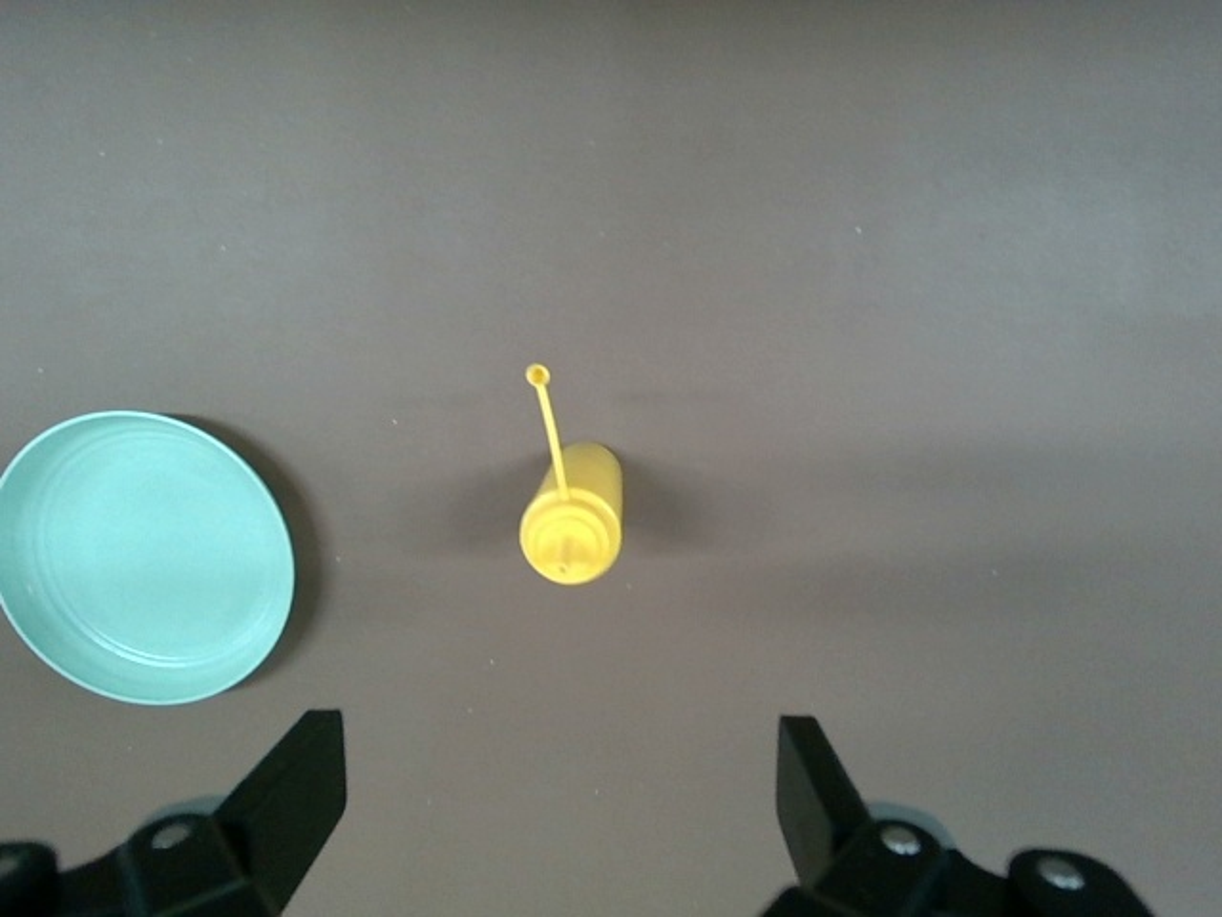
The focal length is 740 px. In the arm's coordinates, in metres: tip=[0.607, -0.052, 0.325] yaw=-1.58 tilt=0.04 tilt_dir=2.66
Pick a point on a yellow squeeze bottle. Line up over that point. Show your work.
Yellow squeeze bottle: pixel (569, 533)
Where the gripper would land: (595, 534)
Error right in the image ≈ -0.011 m
Error up in the image ≈ 0.001 m
Image right, in the arm's axes = (cos(yaw), sin(yaw)) = (cos(-1.58), sin(-1.58)) = (-0.009, -1.000)
Image up, in the arm's axes = (-sin(yaw), cos(yaw)) = (1.000, -0.009)
Move = error right × image right + error up × image up = -0.011 × (-0.009, -1.000) + 0.001 × (1.000, -0.009) = (0.001, 0.011) m
New position = tip + move = (0.607, -0.052) + (0.001, 0.011) = (0.608, -0.041) m
Distance to move = √(0.001² + 0.011²) = 0.011 m
Already lined up (within 0.02 m)? 0.011 < 0.02, so yes
